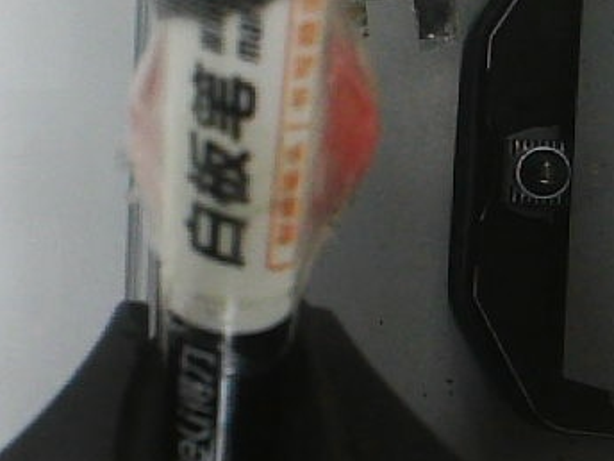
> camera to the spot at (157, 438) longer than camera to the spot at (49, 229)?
no
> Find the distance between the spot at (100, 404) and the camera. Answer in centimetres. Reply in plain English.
The distance between the lens and the spot at (100, 404) is 9.1 cm.
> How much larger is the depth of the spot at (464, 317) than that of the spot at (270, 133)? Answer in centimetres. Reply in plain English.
The offset in depth of the spot at (464, 317) relative to the spot at (270, 133) is 95.5 cm.
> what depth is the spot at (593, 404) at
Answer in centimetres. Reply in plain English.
Along the camera's viewing axis, the spot at (593, 404) is 92.4 cm out.
